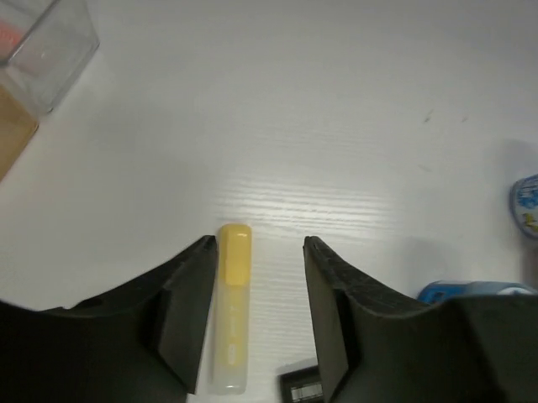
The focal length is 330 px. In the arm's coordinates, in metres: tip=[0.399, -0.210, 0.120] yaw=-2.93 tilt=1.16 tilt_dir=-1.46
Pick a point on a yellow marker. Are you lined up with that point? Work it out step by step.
Yellow marker: at (234, 235)
Where the gripper would land, going straight down: (234, 260)
Gap right in the picture ≈ -0.001 m
Gap up in the picture ≈ 0.019 m
Picture right, in the arm's axes = (cos(yaw), sin(yaw)) = (cos(-2.93), sin(-2.93)) = (-0.978, -0.210)
Picture up, in the arm's axes = (-sin(yaw), cos(yaw)) = (0.210, -0.978)
Move = gap right × picture right + gap up × picture up = -0.001 × (-0.978, -0.210) + 0.019 × (0.210, -0.978) = (0.005, -0.018) m
New position = tip + move = (0.399, -0.210) + (0.005, -0.018) = (0.404, -0.228) m
Length of the move = √(0.005² + (-0.018)²) = 0.019 m
Lined up (within 0.02 m)? 0.019 < 0.02, so yes
